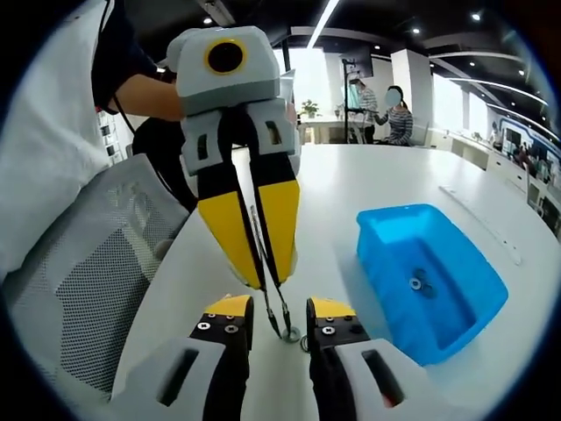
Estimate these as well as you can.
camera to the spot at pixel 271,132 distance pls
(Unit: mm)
Close to 113mm.
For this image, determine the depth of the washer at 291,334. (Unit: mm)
That's 133mm.
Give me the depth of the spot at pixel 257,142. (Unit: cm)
10.8cm.
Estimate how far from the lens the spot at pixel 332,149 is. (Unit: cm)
The camera is 64.8cm from the spot at pixel 332,149.
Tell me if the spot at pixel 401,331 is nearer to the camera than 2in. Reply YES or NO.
NO
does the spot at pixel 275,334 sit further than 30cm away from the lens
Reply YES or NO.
NO
